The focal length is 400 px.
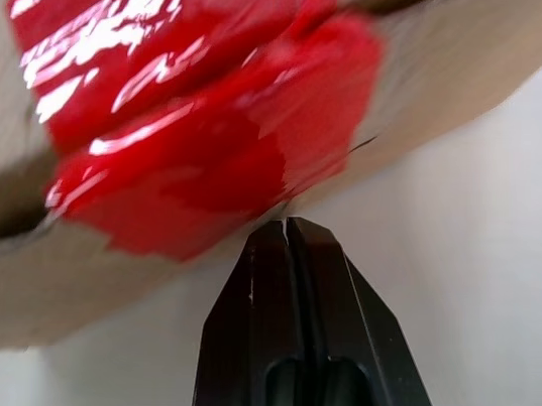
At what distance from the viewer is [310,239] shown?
2.93 inches

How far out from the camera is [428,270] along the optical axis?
99 mm

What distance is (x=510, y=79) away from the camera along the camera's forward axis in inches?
3.66

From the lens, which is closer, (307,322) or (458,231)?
(307,322)

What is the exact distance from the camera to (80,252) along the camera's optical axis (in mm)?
61

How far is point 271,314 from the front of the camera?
0.06 m

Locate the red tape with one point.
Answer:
(202, 130)

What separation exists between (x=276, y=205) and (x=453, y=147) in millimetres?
57

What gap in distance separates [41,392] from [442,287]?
0.10 metres

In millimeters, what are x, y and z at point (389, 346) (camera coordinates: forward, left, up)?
(62, -18, -22)

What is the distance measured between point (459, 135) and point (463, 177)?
1.2 centimetres

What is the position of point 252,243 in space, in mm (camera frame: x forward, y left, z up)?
(76, 3, -8)

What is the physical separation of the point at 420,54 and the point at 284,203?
4.0 centimetres

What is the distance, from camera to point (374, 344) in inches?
2.40

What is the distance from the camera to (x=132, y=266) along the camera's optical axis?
0.07 metres

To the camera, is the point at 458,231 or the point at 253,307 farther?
the point at 458,231

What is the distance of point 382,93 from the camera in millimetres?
61
